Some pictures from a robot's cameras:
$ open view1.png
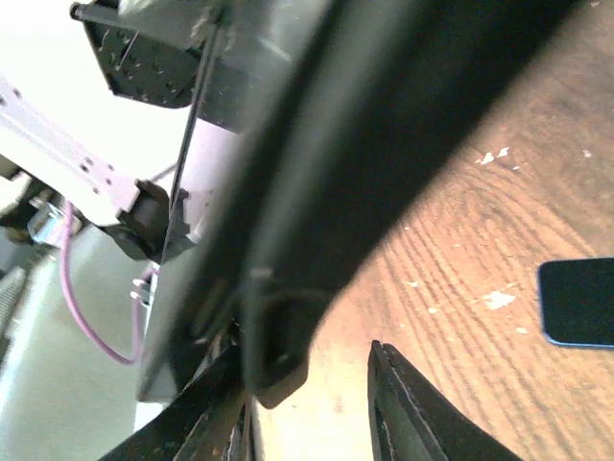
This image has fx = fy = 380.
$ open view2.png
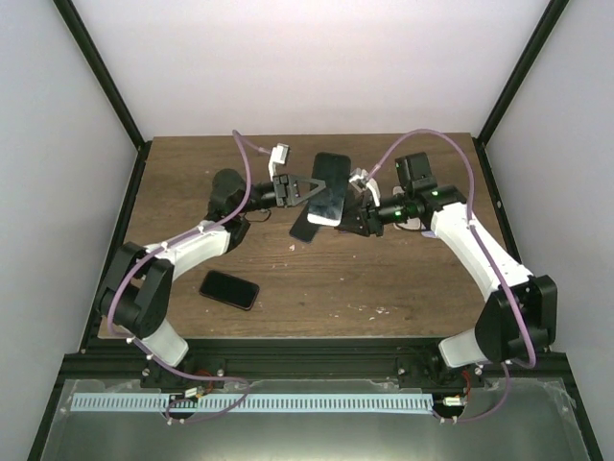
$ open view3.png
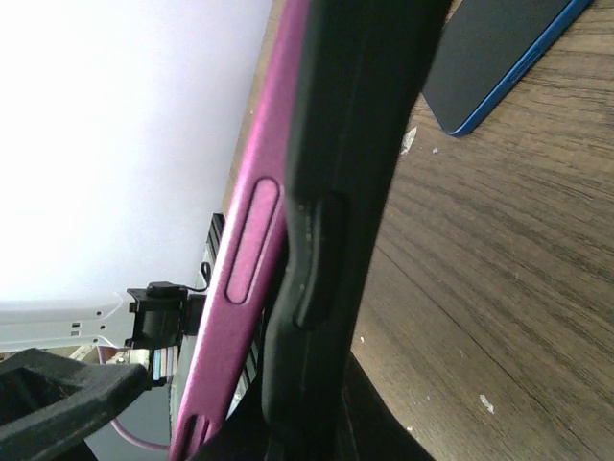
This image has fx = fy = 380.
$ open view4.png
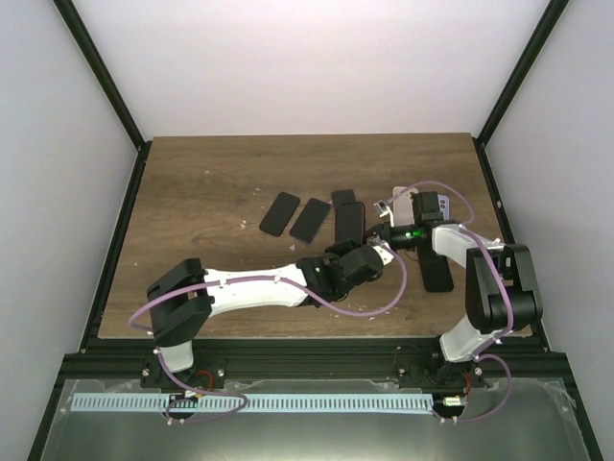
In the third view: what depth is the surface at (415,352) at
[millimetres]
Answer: 226 millimetres
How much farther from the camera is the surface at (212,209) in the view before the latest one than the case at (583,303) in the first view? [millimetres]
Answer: 549 millimetres
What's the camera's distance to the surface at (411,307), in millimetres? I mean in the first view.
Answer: 355 millimetres
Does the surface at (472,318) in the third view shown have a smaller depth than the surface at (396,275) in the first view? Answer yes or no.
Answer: yes
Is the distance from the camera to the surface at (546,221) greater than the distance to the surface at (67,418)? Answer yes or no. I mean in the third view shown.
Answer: yes
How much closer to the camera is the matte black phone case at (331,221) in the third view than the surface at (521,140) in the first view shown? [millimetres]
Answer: 355 millimetres
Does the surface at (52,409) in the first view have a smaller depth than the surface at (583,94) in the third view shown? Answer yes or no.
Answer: no
